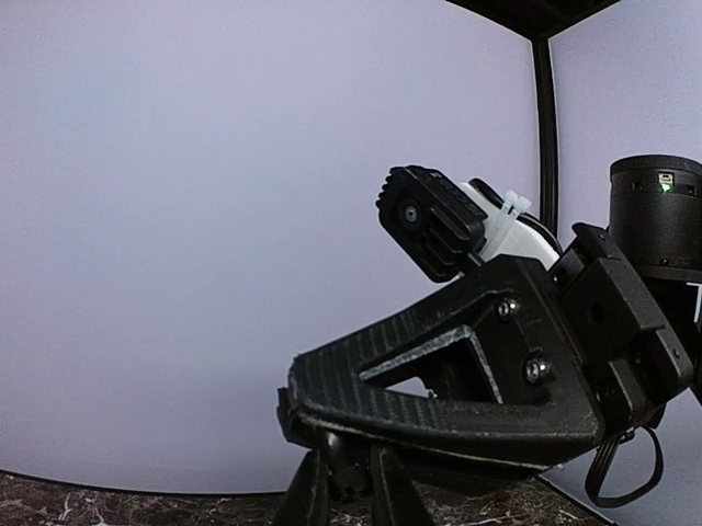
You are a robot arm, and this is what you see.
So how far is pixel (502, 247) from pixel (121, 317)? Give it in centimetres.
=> 53.2 centimetres
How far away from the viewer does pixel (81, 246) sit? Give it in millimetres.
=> 470 millimetres
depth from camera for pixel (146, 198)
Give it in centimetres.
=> 49.8 centimetres
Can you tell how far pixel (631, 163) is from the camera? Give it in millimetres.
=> 137 millimetres
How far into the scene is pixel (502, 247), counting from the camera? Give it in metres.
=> 0.148 metres
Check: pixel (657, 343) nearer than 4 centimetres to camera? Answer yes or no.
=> no
